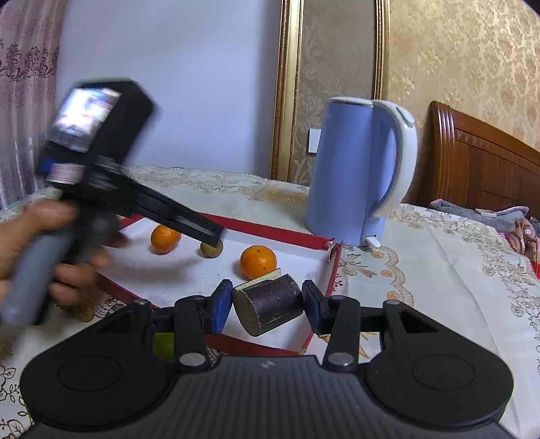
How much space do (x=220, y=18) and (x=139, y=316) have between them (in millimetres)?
1150

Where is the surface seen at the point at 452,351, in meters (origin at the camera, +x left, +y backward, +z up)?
(-0.051, -0.049, -0.035)

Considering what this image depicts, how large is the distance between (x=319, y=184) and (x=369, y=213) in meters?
0.095

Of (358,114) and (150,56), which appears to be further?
(150,56)

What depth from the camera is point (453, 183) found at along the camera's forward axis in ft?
2.682

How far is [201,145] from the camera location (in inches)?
40.15

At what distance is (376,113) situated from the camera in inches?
12.50

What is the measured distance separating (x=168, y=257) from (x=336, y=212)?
264mm

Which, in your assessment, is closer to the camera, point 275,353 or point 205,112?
point 275,353

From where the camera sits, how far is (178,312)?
0.081 meters

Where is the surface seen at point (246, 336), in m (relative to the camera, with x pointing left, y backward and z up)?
(0.020, -0.225, -0.107)

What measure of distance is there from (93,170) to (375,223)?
0.380 metres

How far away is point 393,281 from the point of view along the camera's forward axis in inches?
12.29

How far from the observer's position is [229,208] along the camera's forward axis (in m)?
0.506

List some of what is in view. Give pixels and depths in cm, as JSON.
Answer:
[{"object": "blue kettle", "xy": [358, 172], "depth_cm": 35.7}]

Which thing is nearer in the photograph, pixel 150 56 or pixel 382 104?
pixel 382 104

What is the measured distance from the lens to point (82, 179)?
111 mm

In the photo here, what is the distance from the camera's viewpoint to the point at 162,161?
1060 millimetres
